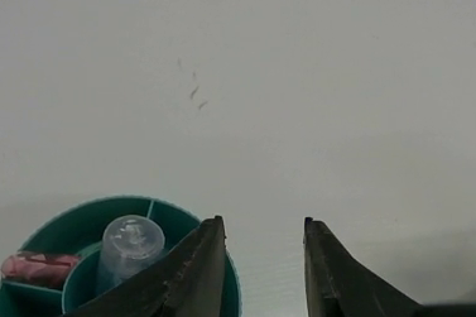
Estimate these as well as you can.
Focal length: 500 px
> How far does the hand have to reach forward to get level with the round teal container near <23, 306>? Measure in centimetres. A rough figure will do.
Roughly 5 cm ahead of the tips.
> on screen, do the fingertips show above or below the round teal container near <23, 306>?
The fingertips appear above the round teal container near <23, 306> in the picture.
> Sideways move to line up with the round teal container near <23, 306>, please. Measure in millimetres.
Looks like 159 mm to the left.
